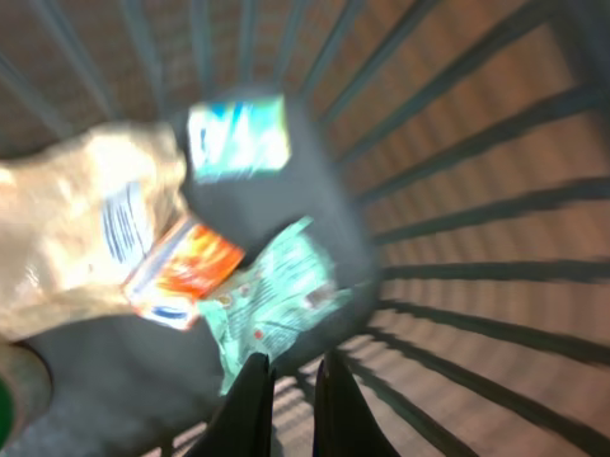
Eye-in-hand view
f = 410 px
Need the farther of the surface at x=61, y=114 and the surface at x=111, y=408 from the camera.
surface at x=111, y=408

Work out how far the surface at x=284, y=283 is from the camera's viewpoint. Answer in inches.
12.8

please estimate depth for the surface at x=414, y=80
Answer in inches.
8.3

